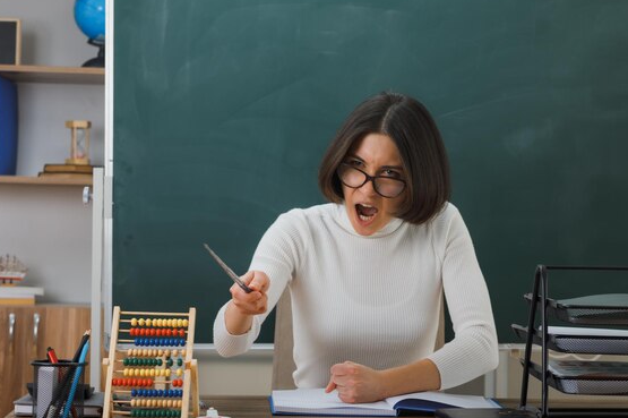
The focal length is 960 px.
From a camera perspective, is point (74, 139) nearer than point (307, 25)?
No

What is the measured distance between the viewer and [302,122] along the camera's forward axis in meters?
2.96

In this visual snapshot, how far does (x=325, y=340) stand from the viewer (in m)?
2.20

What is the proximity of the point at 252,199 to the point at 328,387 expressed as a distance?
3.93 ft

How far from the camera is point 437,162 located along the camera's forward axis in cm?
212

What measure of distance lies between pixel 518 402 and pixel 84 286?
2.13 metres

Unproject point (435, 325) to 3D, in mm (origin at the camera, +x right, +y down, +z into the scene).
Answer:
(285, 274, 2265)

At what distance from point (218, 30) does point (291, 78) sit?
0.27 meters

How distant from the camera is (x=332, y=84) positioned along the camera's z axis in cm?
296

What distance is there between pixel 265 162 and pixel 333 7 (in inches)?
20.7

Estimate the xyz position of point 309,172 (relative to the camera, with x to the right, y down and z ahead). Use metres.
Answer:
(-0.01, -0.11, 2.96)

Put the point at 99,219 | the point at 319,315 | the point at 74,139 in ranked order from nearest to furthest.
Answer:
the point at 319,315, the point at 99,219, the point at 74,139

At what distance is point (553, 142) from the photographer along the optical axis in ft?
9.87

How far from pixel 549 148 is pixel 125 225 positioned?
1.33m

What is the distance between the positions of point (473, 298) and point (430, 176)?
288 millimetres

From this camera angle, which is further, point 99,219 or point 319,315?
point 99,219

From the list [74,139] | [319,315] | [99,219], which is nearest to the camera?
[319,315]

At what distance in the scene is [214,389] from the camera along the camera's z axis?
294 cm

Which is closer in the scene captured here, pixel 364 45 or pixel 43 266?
pixel 364 45

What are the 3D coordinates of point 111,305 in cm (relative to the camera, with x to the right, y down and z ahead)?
(-61, 29, 291)

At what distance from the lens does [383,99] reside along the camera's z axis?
214cm

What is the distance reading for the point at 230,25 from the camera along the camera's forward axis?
9.69 ft

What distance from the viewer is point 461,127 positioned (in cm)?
299
